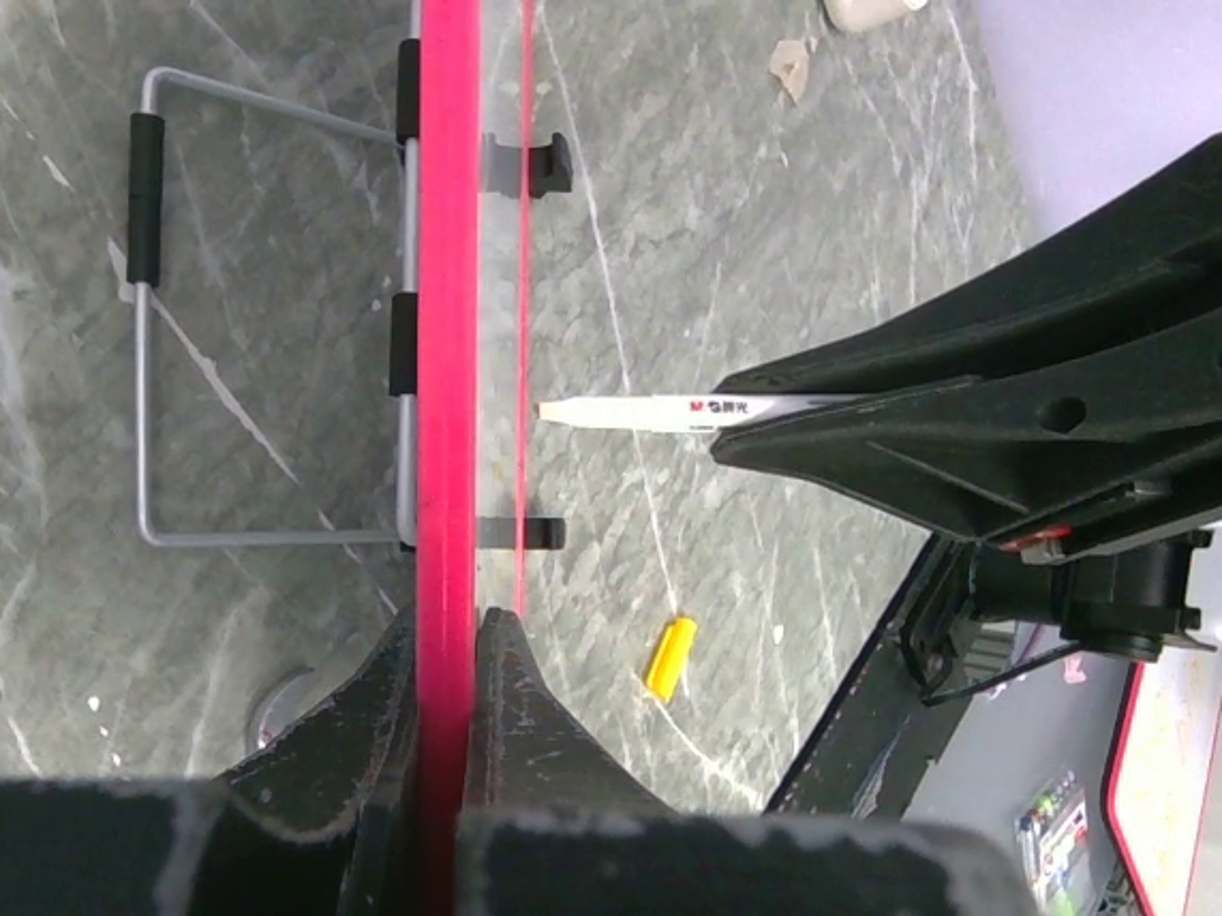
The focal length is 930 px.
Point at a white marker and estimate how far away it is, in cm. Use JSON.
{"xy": [587, 411], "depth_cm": 24.0}
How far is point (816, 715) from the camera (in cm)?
55.6
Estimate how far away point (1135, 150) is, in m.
0.67
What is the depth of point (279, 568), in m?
0.33
